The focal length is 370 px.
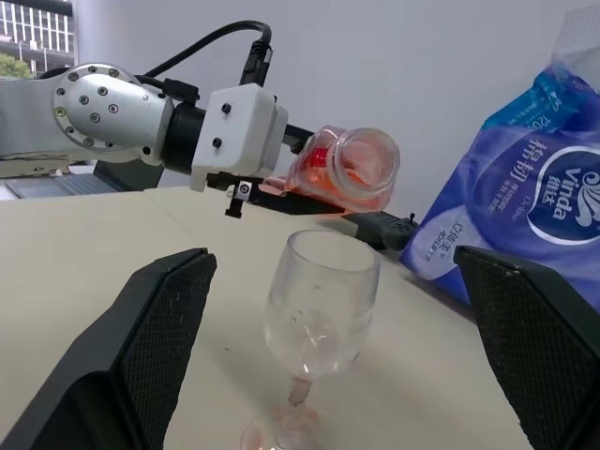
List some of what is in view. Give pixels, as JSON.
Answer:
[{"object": "drink", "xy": [349, 174]}]

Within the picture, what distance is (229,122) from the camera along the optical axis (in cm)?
21.8

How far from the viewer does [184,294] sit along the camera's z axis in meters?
0.082

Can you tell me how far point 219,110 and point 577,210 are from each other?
462 mm

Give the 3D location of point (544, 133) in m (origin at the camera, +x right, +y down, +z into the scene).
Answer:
(0.349, -0.132, 0.513)

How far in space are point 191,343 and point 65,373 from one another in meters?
0.032

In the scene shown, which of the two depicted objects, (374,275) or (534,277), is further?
(374,275)

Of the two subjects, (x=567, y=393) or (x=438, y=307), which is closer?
(x=567, y=393)

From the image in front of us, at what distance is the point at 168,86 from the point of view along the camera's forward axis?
0.255 metres

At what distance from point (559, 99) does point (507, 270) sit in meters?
0.604

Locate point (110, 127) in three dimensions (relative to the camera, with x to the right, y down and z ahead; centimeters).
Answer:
(-12.3, -6.6, 24.1)

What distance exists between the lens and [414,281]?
597mm

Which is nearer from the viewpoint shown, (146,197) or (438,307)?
(438,307)

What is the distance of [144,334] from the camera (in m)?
0.064

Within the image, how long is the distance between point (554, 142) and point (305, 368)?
479 millimetres

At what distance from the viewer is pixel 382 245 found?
67.5cm

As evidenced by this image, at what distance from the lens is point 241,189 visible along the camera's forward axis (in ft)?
0.817

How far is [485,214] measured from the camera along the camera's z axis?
20.40 inches
